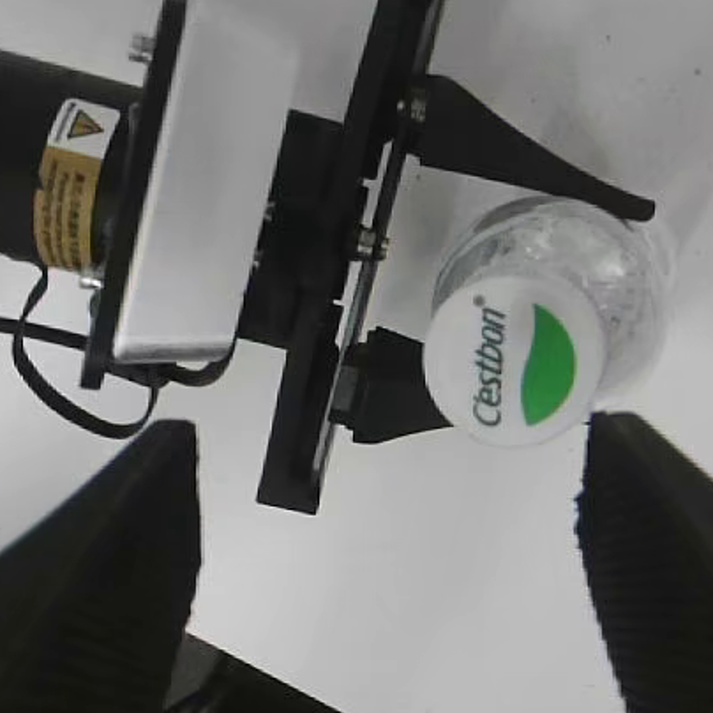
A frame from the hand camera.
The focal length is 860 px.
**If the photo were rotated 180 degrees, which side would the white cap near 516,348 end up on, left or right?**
Left.

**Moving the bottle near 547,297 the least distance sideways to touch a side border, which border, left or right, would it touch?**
Right.

